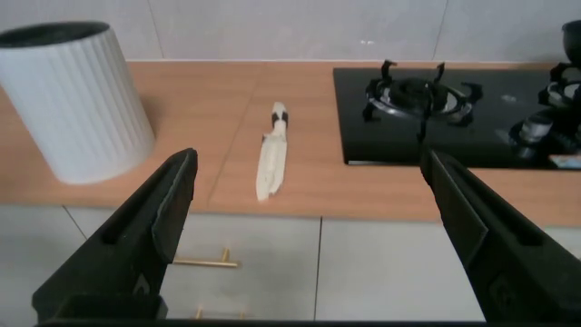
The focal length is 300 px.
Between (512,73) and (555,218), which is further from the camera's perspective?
(512,73)

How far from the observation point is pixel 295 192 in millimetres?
421

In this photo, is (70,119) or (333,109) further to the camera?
(333,109)

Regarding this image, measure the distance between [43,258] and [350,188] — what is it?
624 millimetres

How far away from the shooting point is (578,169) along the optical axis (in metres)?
0.439

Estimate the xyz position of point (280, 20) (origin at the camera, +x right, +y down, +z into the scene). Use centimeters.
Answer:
(-2.1, -39.4, 81.7)

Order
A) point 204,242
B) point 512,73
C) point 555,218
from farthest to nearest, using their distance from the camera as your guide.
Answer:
1. point 512,73
2. point 204,242
3. point 555,218

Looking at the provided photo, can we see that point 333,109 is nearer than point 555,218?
No

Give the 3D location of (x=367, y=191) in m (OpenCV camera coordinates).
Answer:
(0.111, 0.040, 0.419)

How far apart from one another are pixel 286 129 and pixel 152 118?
26.6cm

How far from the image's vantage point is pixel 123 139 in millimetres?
447

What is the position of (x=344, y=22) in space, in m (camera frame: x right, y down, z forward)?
(0.153, -0.386, 0.809)

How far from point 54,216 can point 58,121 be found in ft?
0.633

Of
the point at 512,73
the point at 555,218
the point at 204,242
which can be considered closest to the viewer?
the point at 555,218

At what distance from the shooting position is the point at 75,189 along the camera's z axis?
436 millimetres

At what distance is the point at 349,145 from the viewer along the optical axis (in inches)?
19.25

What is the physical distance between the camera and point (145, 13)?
32.65 inches

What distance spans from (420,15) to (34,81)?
84.4cm

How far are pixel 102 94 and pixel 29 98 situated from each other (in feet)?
0.255

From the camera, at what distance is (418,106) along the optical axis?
22.89 inches

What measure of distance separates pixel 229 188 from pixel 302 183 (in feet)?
0.345

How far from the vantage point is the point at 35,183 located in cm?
43.9

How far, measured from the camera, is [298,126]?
1.764 feet
